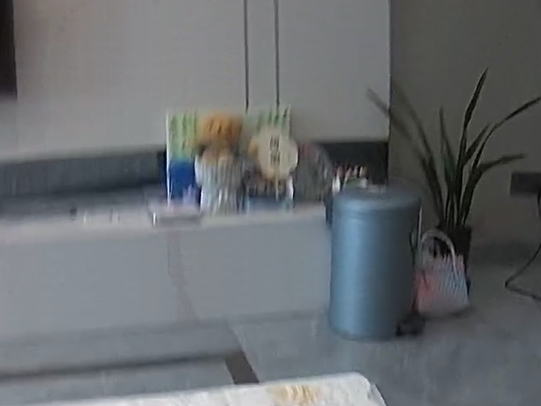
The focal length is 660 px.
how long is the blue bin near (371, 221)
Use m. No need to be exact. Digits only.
0.4
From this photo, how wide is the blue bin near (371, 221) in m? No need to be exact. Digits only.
0.2
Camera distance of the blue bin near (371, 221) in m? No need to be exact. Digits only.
1.7
